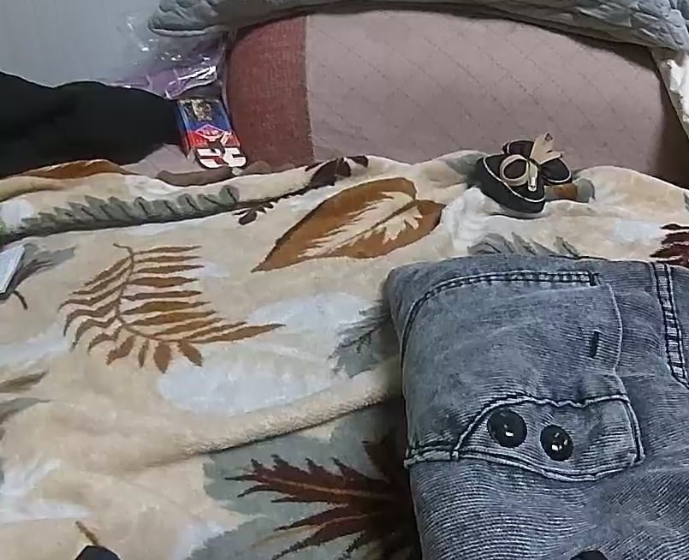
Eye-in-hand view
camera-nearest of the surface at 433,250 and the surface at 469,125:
The surface at 433,250.
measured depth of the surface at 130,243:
41.8cm.
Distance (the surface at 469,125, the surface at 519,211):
16.2cm.
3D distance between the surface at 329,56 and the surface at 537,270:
39.6cm.
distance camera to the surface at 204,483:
22.3cm.
